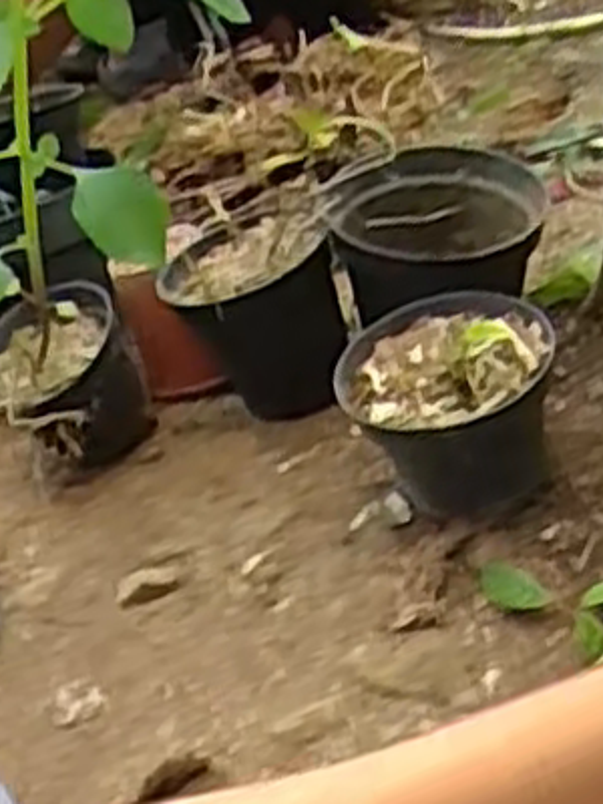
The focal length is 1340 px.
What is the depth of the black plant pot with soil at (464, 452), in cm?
92.5
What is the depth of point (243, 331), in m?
1.00
